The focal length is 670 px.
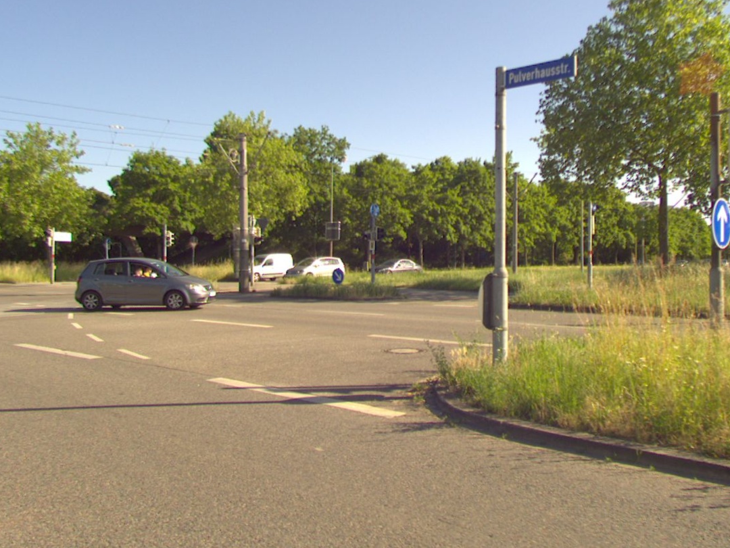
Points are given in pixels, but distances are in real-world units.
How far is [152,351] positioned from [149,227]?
49352 millimetres

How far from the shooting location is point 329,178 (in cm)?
6729

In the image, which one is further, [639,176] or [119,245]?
[119,245]

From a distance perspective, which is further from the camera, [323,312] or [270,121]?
[270,121]

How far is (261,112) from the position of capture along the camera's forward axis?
1958 inches

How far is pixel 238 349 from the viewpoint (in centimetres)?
1156

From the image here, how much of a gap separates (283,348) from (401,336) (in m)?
2.72

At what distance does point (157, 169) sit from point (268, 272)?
2297 centimetres

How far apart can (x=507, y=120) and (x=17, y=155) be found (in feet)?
158

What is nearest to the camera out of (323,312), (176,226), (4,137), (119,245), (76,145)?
(323,312)

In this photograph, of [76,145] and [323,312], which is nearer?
[323,312]

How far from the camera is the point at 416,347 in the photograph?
37.8 ft

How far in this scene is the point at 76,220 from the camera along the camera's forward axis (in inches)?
1987

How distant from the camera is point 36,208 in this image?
151ft

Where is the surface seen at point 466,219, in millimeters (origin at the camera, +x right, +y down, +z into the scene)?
(11094, -5742, 72833)

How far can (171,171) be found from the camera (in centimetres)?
6200

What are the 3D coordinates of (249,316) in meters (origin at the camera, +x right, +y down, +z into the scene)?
(-3.13, 1.12, 18.55)

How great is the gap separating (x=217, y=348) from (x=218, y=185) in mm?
35164

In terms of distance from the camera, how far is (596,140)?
26251 millimetres

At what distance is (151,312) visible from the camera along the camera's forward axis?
20135mm

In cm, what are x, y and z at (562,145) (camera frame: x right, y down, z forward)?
(886, -563, 2980)

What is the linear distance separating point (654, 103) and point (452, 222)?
42.4m

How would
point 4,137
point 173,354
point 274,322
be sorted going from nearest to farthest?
point 173,354 < point 274,322 < point 4,137
